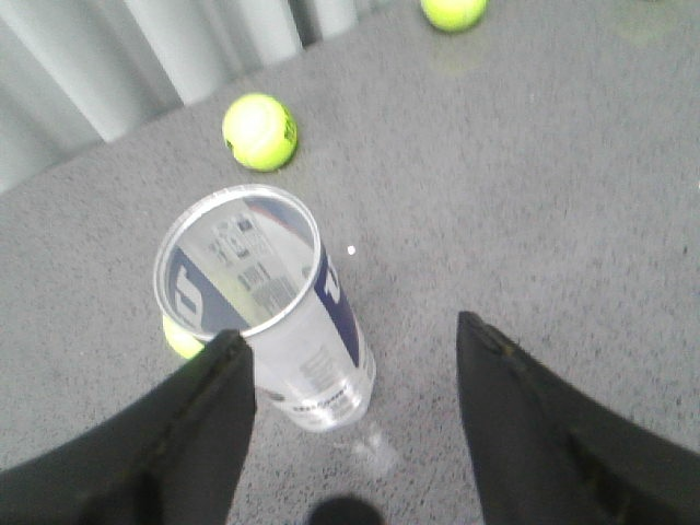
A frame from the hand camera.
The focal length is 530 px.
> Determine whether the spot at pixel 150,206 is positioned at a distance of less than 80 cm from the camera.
Yes
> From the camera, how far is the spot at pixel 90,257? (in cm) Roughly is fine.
51
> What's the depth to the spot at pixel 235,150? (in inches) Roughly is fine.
19
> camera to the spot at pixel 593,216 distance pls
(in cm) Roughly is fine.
44
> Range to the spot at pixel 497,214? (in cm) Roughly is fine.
46
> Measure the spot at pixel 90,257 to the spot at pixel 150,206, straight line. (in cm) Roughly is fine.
7
